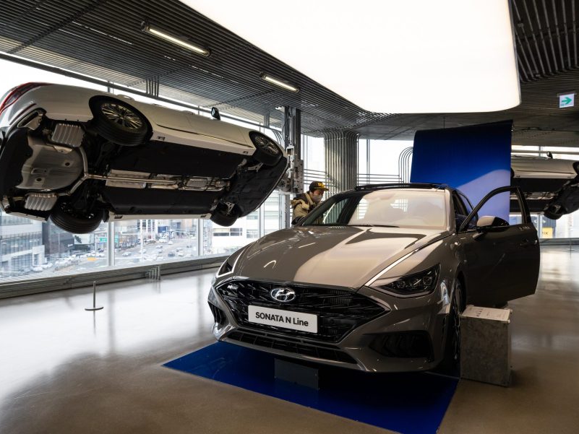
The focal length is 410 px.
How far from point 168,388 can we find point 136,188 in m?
2.37

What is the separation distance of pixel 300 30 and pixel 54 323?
12.5 feet

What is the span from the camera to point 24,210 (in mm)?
3848

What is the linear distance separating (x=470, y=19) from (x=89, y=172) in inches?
148

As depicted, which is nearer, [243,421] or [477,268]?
[243,421]

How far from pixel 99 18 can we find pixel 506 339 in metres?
5.18

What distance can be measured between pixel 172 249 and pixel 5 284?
10.9 feet

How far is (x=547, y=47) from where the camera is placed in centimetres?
603

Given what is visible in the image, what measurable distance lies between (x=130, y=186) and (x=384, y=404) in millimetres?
3218

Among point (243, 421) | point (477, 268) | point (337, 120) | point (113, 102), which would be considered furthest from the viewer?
point (337, 120)

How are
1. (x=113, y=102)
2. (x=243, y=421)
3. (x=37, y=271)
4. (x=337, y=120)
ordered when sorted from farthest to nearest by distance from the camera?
1. (x=337, y=120)
2. (x=37, y=271)
3. (x=113, y=102)
4. (x=243, y=421)

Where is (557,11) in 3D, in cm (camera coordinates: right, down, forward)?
(329, -252, 501)

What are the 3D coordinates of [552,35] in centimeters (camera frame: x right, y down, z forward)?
(361, -249, 561)

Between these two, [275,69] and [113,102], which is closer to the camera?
[113,102]

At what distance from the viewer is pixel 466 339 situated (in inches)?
103

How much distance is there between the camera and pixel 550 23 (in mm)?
5295

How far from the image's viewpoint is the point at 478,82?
5530 mm

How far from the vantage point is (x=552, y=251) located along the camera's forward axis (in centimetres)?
1170

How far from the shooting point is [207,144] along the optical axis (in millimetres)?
4173

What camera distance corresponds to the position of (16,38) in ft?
17.1

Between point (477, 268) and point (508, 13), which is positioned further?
point (508, 13)

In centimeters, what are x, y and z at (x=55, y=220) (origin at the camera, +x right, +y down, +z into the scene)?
(-238, 4, 426)

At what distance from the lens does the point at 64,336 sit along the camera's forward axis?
12.3ft
